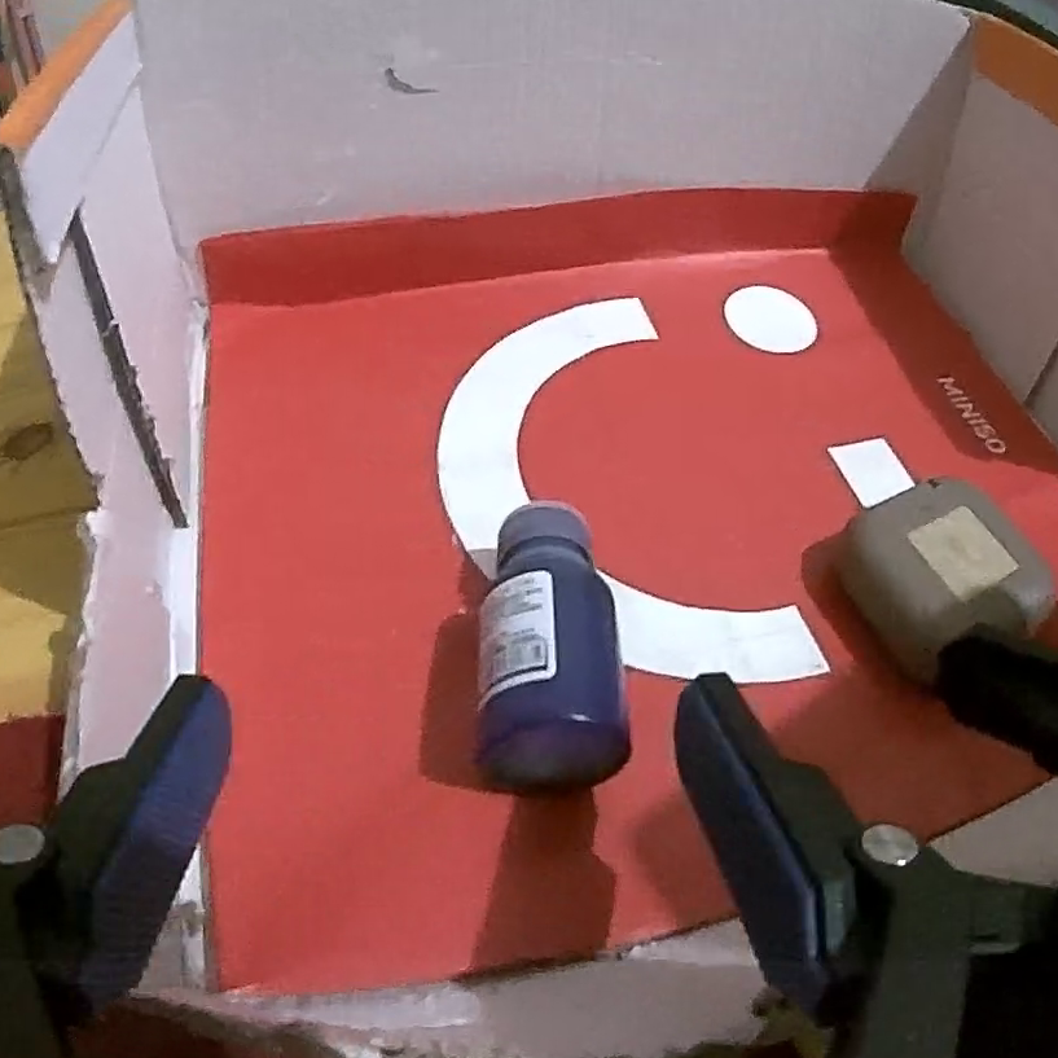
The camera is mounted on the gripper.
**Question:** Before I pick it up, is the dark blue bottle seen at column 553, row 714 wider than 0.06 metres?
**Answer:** No.

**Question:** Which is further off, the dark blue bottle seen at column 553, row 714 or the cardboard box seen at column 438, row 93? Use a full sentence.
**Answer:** Depth comparison of the dark blue bottle seen at column 553, row 714 and the cardboard box seen at column 438, row 93: the farther is the cardboard box.

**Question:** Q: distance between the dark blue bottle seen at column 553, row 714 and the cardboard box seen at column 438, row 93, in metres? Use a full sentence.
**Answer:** Taking depth into account, the dark blue bottle seen at column 553, row 714 and the cardboard box seen at column 438, row 93 are 0.172 metres apart.

